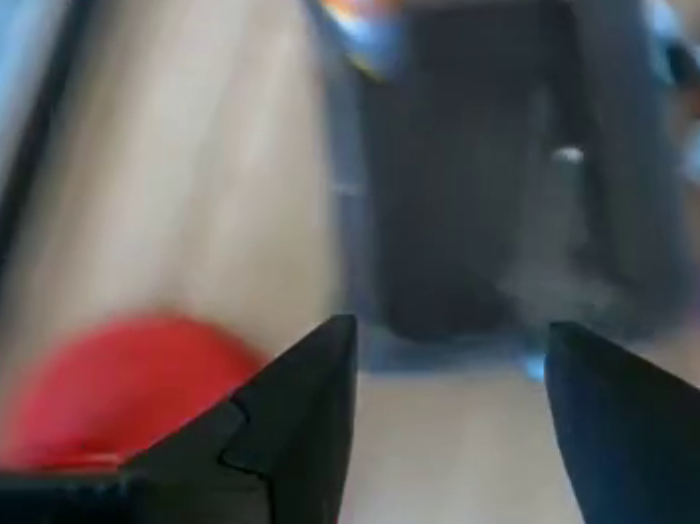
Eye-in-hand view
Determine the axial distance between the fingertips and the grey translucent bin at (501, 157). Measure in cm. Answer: About 22.3 centimetres, forward only.
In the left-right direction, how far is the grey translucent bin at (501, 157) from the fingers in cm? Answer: Maybe 3.7 centimetres to the right.
